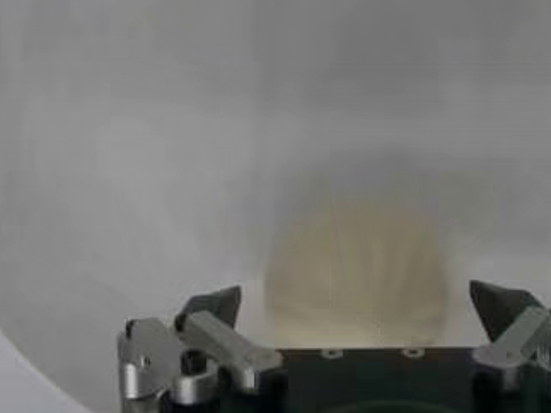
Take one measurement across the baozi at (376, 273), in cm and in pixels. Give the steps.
Physical size ≈ 8.2 cm
Endpoints: (266, 273), (447, 273)
Apparent size = 447 - 266 = 181 px
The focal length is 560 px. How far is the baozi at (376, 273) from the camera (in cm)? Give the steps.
Depth = focal length × physical size / apparent size = 560 × 8.2 / 181 = 25.4 cm
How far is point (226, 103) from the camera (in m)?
0.236
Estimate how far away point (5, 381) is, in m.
0.237
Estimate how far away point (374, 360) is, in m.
0.159
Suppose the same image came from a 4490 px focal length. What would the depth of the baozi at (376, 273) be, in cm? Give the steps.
Depth = focal length × physical size / apparent size = 4490 × 8.2 / 181 = 203.4 cm
